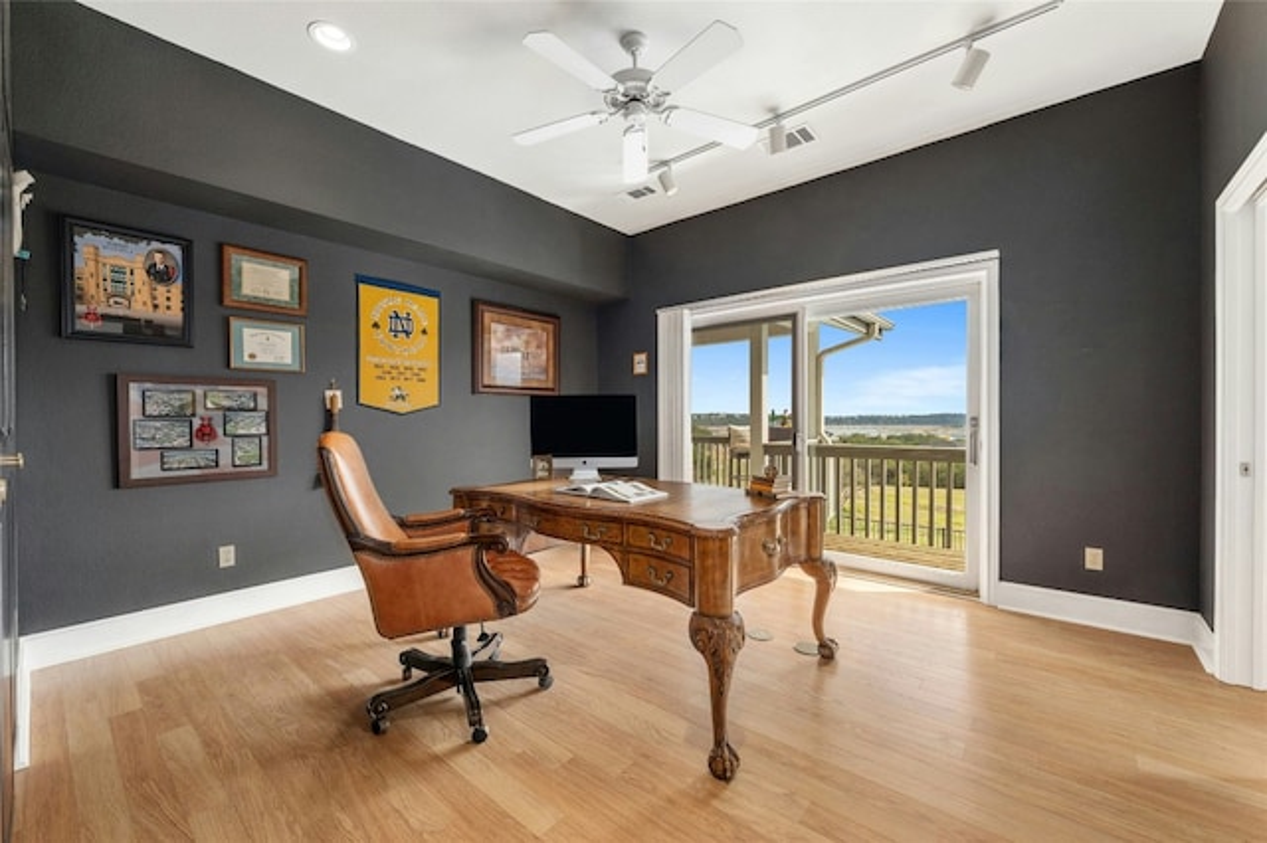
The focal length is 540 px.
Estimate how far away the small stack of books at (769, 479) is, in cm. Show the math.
Opposite edges: (747, 485), (791, 485)
True size ≈ 19.0 cm
Apparent size = 791 − 747 = 44 px
Distance = focal length × true size / apparent size = 540 × 19.0 / 44 = 233.2 cm
